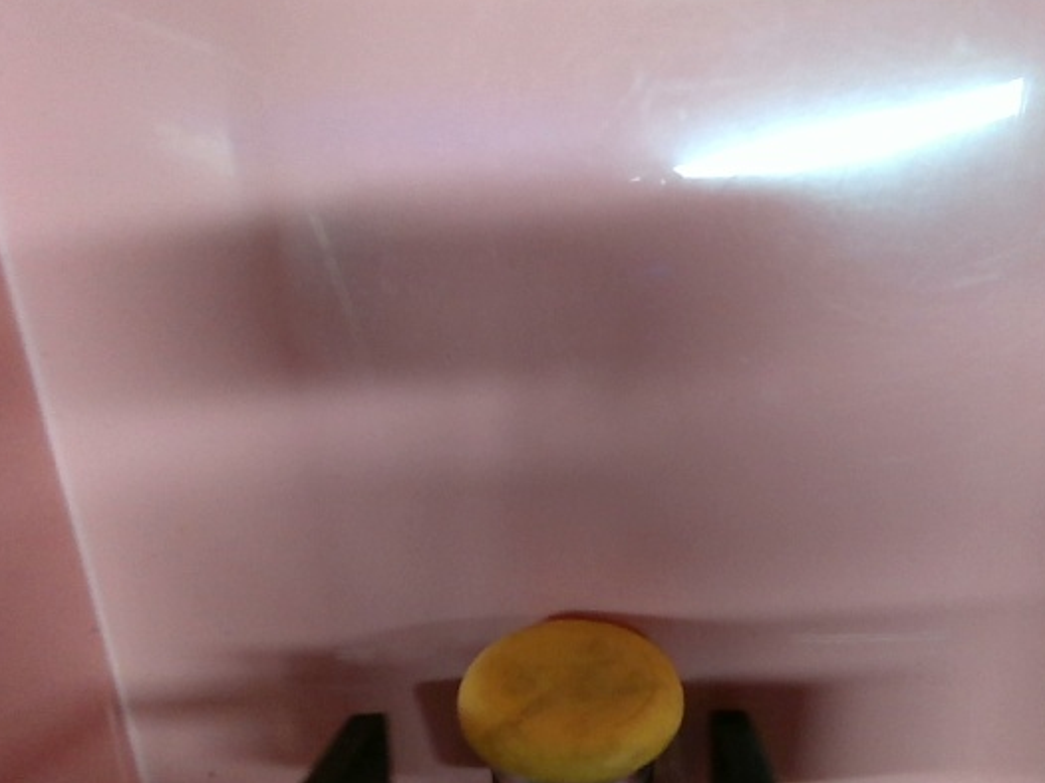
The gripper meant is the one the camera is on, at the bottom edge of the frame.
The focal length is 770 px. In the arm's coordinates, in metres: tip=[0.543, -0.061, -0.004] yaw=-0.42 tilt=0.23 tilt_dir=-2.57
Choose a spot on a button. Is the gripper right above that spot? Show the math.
Button: at (567, 710)
Spot straight below the gripper: (550, 750)
Offset right in the picture ≈ 0.008 m
Offset up in the picture ≈ 0.027 m
Picture right, in the arm's axes = (cos(yaw), sin(yaw)) = (cos(-0.42), sin(-0.42)) = (0.913, -0.408)
Picture up, in the arm's axes = (-sin(yaw), cos(yaw)) = (0.408, 0.913)
Move = offset right * picture right + offset up * picture up = 0.008 * (0.913, -0.408) + 0.027 * (0.408, 0.913) = (0.018, 0.021) m
Target = tip + move = (0.543, -0.061) + (0.018, 0.021) = (0.561, -0.040) m
Distance to move = sqrt(0.018^2 + 0.021^2) = 0.028 m
Lined up (within 0.02 m)? 0.028 >= 0.02, so no
